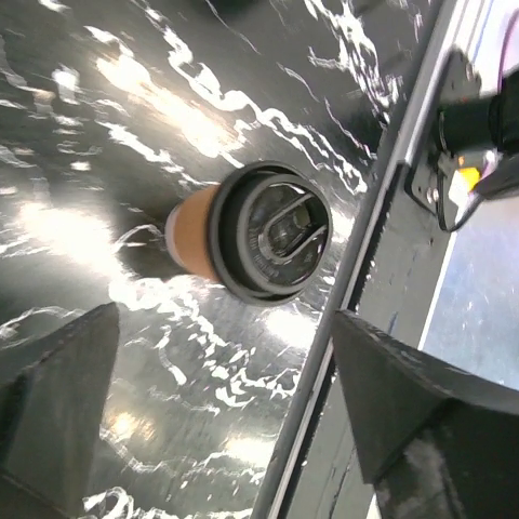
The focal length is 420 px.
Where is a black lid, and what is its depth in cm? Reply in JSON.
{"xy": [268, 222], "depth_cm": 24.1}
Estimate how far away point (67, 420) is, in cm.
10.0
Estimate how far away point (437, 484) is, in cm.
7.5
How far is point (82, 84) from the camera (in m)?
0.281
